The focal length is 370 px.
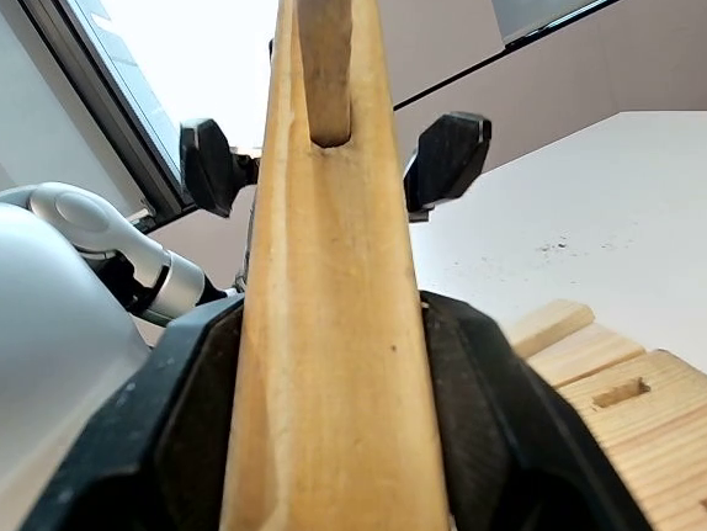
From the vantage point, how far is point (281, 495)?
0.204 ft

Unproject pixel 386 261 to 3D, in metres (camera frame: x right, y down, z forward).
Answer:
(0.007, -0.001, 0.085)

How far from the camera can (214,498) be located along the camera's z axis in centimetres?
6.3

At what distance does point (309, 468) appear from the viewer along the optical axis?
0.209ft

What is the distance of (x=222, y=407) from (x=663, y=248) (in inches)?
19.30

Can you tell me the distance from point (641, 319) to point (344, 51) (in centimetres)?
37.2

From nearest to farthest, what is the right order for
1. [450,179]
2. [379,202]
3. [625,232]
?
[379,202] < [450,179] < [625,232]

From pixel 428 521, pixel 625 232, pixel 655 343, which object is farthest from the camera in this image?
pixel 625 232

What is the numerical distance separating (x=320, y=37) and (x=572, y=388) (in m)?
0.310

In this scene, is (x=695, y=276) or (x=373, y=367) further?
(x=695, y=276)

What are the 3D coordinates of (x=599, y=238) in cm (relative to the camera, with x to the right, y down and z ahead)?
(30.5, -3.3, 47.3)

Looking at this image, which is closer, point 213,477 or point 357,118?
point 213,477

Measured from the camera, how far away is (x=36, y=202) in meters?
0.273

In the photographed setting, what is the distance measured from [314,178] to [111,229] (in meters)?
0.294

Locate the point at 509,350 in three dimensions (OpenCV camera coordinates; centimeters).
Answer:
(2.7, 1.5, 6.6)

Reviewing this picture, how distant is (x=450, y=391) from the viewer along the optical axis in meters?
0.069

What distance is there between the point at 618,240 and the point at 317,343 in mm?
496

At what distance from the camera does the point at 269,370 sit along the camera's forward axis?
72 mm

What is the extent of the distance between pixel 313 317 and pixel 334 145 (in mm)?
49

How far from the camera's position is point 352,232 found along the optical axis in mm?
88

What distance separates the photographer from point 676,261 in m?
0.377

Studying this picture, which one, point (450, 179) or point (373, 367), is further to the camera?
point (450, 179)

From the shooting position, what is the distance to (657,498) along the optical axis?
186mm
